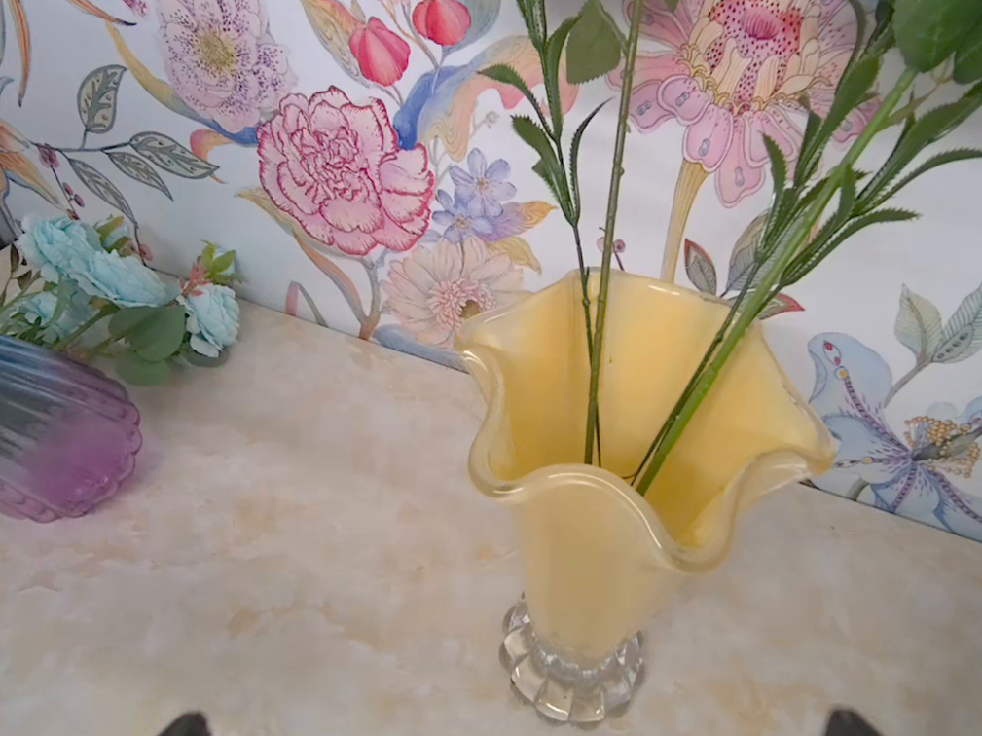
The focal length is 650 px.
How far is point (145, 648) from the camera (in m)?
0.406
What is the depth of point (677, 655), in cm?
42.2
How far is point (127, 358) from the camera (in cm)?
51.7
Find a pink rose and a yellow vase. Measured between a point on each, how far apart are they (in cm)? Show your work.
Pink rose: at (338, 174), depth ≈ 50.7 cm
Yellow vase: at (610, 543), depth ≈ 23.6 cm
Offset in the image plane ≈ 26.9 cm
Depth offset = 50.7 − 23.6 = 27.1 cm
Straight-line distance = √(offset in the image plane² + depth offset²) = √(26.9² + 27.1²) = 38.2 cm
